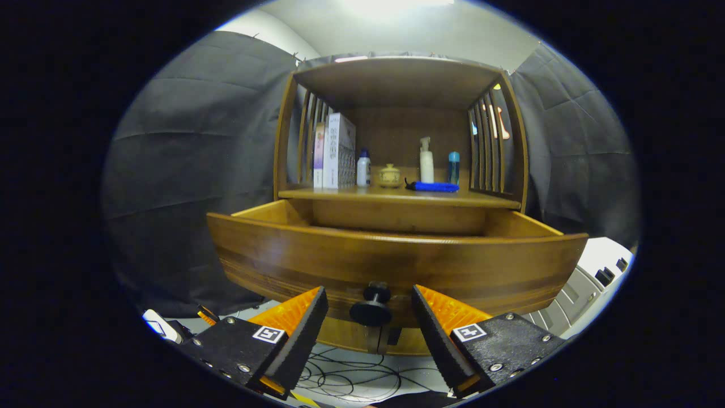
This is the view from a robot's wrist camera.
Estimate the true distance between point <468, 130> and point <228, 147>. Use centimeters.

approx. 111.3 cm

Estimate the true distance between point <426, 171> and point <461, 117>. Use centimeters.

approx. 32.3 cm

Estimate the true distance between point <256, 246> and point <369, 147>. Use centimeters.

approx. 58.0 cm

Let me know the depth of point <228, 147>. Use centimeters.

approx. 70.2 cm

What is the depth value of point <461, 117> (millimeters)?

approx. 556 mm

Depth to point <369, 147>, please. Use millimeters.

approx. 660 mm

